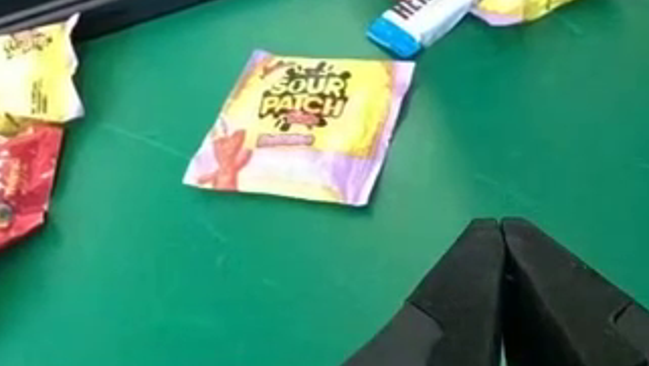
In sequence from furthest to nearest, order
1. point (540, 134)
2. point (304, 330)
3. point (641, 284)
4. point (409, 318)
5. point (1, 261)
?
point (1, 261) > point (540, 134) > point (304, 330) > point (641, 284) > point (409, 318)

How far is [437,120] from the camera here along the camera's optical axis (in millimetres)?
278

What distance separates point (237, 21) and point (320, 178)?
13.8cm

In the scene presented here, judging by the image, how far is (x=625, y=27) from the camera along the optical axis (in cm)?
28.1

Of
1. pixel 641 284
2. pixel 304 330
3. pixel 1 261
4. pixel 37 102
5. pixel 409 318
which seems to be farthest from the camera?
pixel 37 102

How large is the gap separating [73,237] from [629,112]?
9.24 inches

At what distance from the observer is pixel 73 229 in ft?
0.97

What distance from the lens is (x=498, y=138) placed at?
26.1cm

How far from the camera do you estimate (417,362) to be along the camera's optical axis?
0.200 ft

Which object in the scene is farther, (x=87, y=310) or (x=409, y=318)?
(x=87, y=310)

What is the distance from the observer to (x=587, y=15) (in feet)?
0.96

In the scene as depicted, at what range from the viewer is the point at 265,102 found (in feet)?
1.01

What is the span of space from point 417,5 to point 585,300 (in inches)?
10.40

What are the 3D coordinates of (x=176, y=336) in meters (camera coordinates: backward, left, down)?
(-0.248, 0.050, 0.054)

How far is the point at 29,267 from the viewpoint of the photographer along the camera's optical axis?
0.953ft

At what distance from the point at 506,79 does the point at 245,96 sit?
0.12m

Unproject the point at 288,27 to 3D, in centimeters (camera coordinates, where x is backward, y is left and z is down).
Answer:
(-35.3, 1.8, -8.3)

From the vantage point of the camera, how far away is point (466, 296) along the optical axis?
0.07 metres

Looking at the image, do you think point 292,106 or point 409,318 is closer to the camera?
point 409,318

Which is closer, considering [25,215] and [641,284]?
[641,284]

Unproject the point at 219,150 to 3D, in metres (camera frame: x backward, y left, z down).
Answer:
(-0.299, 0.044, -0.015)

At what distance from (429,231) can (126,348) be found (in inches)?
4.51

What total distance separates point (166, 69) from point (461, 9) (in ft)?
0.51
